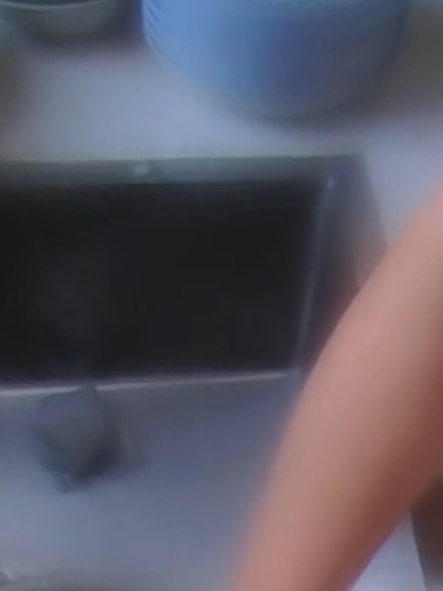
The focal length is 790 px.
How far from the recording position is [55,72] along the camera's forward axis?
577 mm

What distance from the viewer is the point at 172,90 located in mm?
574

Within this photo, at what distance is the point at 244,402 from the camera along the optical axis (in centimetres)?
60.2

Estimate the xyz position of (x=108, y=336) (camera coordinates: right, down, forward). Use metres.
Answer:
(-0.088, 0.034, 0.632)

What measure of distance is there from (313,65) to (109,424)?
29.0 cm

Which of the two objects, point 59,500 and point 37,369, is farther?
point 37,369

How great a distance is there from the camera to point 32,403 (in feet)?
1.992

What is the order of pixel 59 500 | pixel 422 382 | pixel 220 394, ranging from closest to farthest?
pixel 422 382
pixel 59 500
pixel 220 394

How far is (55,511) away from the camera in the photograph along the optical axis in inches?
21.74

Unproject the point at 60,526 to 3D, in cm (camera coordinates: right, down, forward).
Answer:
(-11.1, 16.0, 54.5)

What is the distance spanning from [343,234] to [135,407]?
20.2 centimetres

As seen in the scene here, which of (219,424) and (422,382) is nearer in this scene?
(422,382)

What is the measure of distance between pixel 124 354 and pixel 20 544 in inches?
6.73

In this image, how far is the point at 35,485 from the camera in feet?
1.851

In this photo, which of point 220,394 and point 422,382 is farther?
point 220,394

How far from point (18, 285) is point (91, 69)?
0.158m

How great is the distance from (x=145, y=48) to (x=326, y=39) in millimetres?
125

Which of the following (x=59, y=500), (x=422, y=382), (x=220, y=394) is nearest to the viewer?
(x=422, y=382)

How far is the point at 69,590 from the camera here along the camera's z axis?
0.436 meters

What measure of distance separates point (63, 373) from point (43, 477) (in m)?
0.103

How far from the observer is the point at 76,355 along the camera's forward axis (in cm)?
63.7

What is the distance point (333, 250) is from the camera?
0.563 m

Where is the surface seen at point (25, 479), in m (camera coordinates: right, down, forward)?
(-0.139, 0.132, 0.567)
